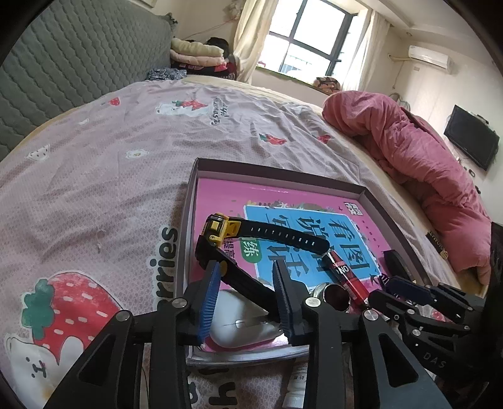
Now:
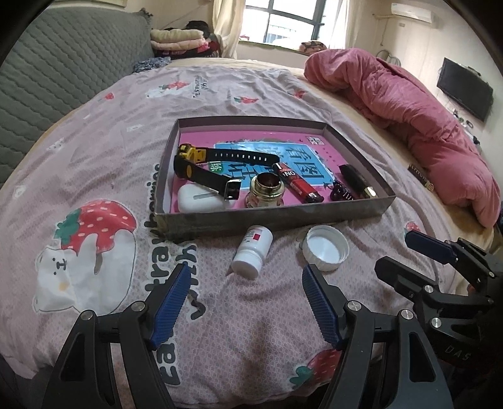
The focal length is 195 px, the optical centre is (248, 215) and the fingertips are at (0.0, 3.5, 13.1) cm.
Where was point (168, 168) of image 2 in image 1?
[185, 242]
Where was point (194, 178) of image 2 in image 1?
[229, 280]
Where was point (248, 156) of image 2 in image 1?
[292, 237]
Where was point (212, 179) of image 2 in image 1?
[258, 291]
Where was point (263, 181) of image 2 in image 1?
[329, 302]
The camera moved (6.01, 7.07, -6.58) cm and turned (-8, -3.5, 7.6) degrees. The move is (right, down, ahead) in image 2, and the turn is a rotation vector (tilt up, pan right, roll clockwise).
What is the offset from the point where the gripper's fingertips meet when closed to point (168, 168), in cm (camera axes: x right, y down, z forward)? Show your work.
In image 1: (185, 242)
Lens distortion: too large to triangulate
Depth by eye ≈ 22.3 cm
Right of the camera ≈ -10.0 cm
Down from the camera ≈ -5.9 cm
Offset = (right, down, depth) - fingertips = (-10.0, -5.9, 22.3) - (0.0, 3.5, 13.1) = (-10.0, -9.4, 9.2) cm
Is that point where the fingertips would close? no
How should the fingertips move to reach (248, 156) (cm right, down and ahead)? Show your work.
In image 1: (292, 237)
Lens distortion: small
With the camera's turn undone = (292, 237) rotated by (8, 3.5, -7.6) degrees = (305, 203)
Disparity in x = 305 - 248 = 57 px
Pixels from centre = 305 - 248 = 57 px
Depth = (focal length × move right - pixels from centre × move ahead) / disparity = (195 × 6.01 - 57 × (-6.58)) / 57 = (1171.95 - (-375.06)) / 57 = 1547.01 / 57 = 27.1 cm
Right of the camera ≈ 0.0 cm
Down from the camera ≈ -8.5 cm
Offset = (right, down, depth) - fingertips = (0.0, -8.5, 27.1) - (0.0, 3.5, 13.1) = (0.0, -12.0, 14.0) cm
Is that point where the fingertips would close? no
